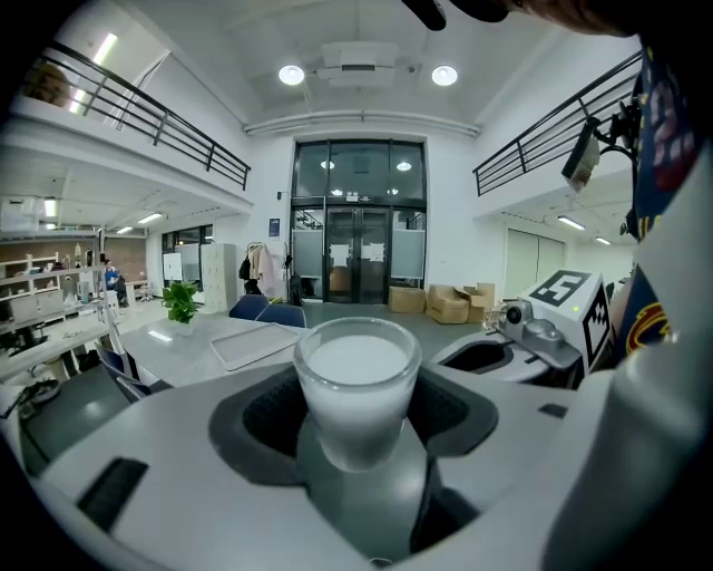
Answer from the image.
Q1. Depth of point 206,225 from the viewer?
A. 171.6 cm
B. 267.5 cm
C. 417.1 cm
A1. C

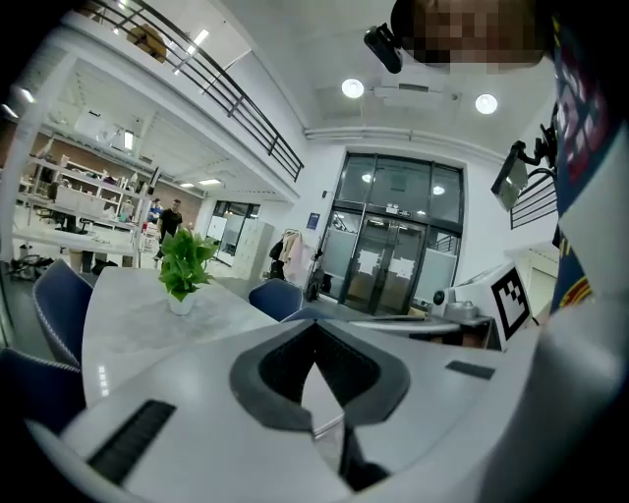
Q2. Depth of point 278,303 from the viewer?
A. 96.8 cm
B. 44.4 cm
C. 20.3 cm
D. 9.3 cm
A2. A

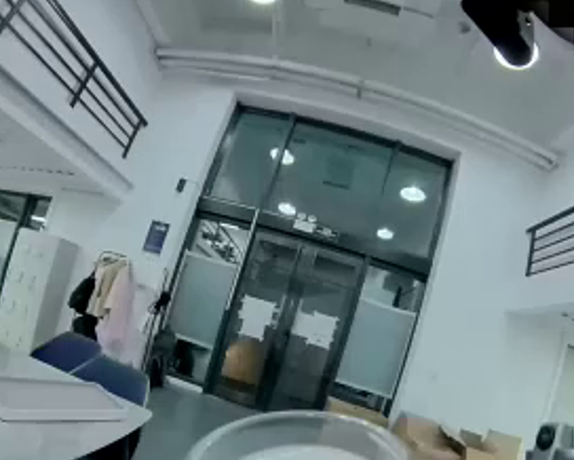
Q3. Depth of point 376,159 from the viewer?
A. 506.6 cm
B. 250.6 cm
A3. A

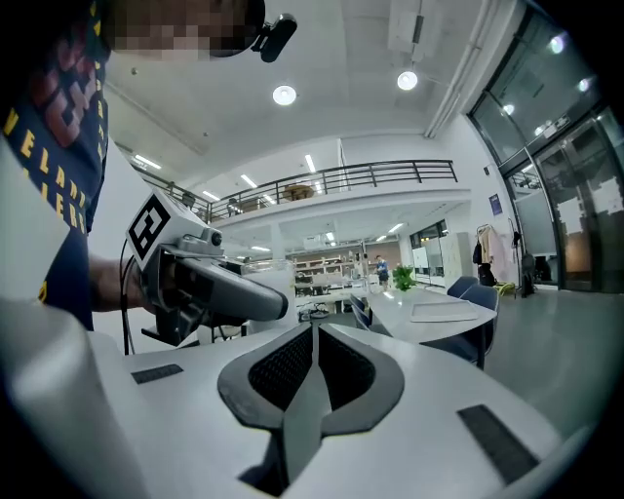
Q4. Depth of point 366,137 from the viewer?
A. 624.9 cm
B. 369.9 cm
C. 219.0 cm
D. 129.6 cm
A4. B

